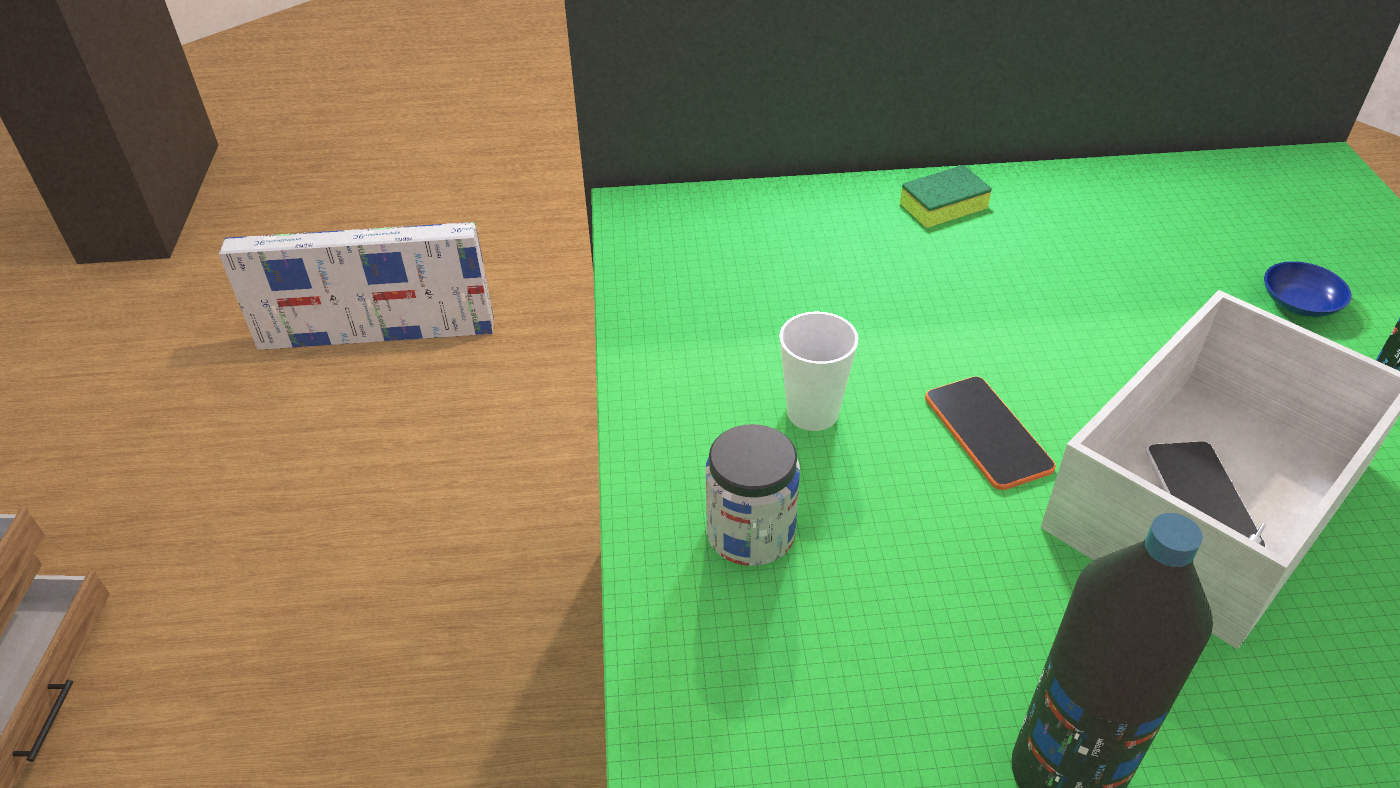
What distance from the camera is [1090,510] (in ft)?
3.309

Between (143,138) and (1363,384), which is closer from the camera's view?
(1363,384)

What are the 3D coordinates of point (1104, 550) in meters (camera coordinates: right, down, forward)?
(0.379, 0.146, 1.023)

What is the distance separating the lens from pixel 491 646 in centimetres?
185.4

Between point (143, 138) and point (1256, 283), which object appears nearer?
point (1256, 283)

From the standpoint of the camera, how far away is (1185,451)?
44.21 inches

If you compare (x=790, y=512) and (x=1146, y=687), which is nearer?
(x=1146, y=687)

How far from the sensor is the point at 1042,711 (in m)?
0.809

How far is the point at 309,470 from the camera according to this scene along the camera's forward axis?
214.7cm

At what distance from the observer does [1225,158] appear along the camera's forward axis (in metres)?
1.530

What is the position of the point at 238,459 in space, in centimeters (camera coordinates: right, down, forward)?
(-91.7, 13.0, 217.1)

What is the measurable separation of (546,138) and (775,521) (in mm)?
2230

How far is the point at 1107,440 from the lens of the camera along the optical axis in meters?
1.061

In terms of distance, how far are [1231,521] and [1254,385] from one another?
0.181 meters

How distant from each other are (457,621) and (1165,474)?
1.229m

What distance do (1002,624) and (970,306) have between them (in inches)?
17.73

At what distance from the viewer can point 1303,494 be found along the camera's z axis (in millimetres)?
1090
